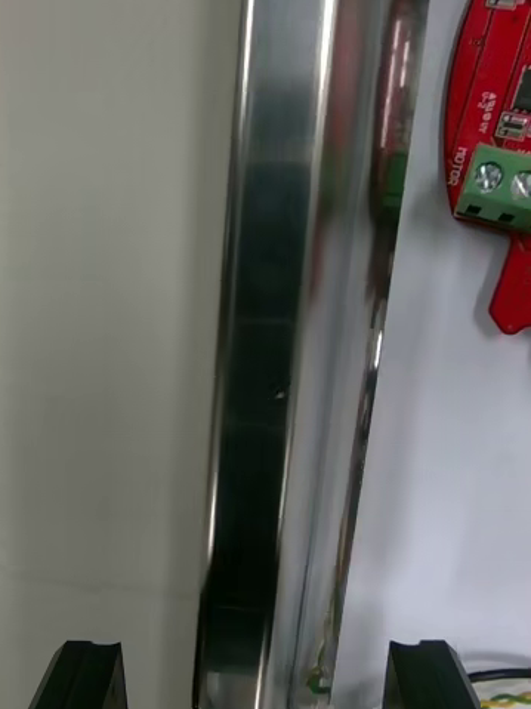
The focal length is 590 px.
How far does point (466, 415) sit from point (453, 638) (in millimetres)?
49

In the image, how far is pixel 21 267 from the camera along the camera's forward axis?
10.9 cm

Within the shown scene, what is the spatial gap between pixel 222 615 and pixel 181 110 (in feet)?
0.27

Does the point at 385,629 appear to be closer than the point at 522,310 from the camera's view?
No

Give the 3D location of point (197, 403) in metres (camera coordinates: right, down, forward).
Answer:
(-0.013, 0.010, 0.114)

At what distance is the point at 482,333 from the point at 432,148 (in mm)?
33

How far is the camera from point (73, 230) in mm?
107

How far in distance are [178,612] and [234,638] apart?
0.04 meters

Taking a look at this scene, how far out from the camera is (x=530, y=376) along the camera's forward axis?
105 millimetres

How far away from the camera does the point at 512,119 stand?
0.305ft

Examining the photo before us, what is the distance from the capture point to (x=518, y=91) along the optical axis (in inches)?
3.62

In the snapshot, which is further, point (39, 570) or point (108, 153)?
point (39, 570)

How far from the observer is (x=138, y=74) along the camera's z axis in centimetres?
10.0

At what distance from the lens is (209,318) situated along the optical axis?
109 mm

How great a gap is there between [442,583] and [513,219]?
0.07m

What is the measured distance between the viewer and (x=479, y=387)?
10.6 cm

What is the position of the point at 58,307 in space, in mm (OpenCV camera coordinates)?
(-39, -9, 111)

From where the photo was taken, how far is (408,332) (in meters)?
0.10

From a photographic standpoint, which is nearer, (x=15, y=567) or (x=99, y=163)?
(x=99, y=163)

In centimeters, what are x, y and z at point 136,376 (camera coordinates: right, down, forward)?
(-2.5, 0.4, 11.3)

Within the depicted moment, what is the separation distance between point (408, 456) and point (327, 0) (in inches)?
3.01
